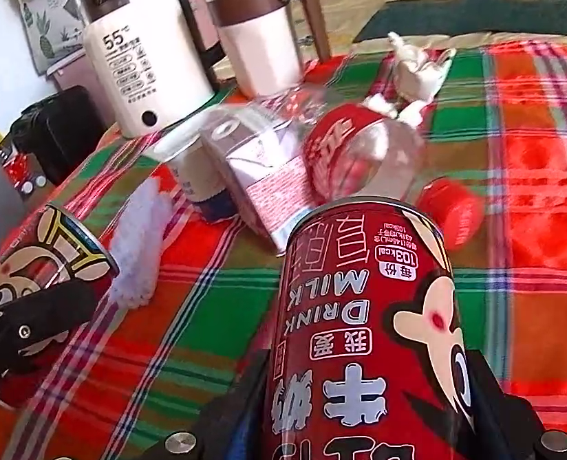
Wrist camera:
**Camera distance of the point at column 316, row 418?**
8.0 centimeters

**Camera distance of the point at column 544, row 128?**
25.3 centimeters

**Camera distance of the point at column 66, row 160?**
111.7 centimeters

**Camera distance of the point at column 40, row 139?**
108.7 centimeters

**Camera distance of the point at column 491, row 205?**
21.1 centimeters

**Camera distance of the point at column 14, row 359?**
13.0 centimeters

